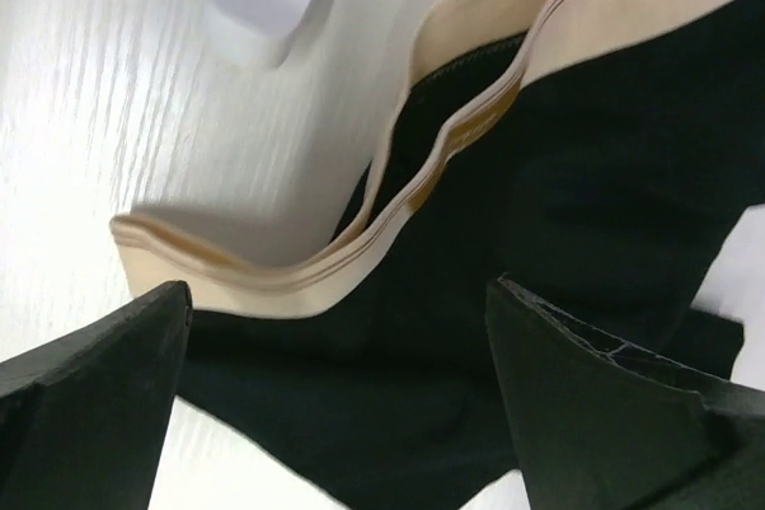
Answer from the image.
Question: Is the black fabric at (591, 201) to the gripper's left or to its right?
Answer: Right

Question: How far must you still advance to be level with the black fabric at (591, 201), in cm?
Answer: 4.3 cm

